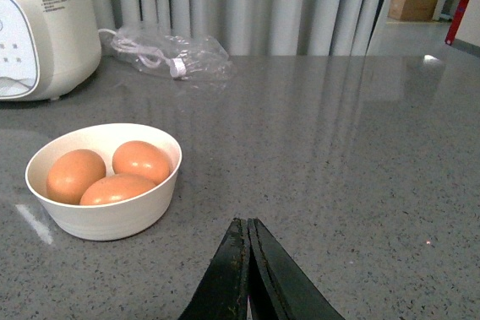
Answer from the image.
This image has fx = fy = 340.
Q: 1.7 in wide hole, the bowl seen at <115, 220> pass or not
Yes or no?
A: no
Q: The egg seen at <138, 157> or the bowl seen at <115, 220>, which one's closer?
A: the bowl
